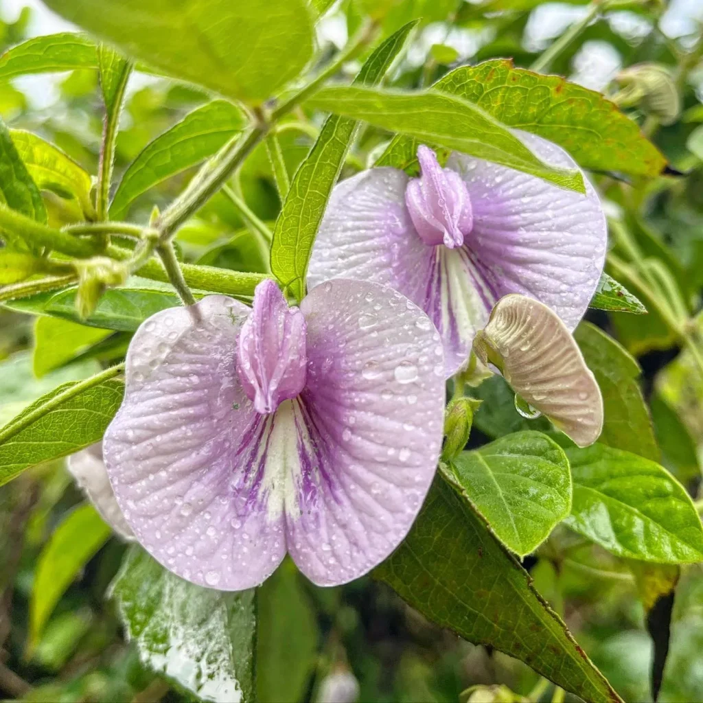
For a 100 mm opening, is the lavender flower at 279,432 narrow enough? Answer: yep
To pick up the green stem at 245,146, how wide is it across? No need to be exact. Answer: ~2 mm
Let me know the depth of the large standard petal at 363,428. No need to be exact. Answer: ~122 mm
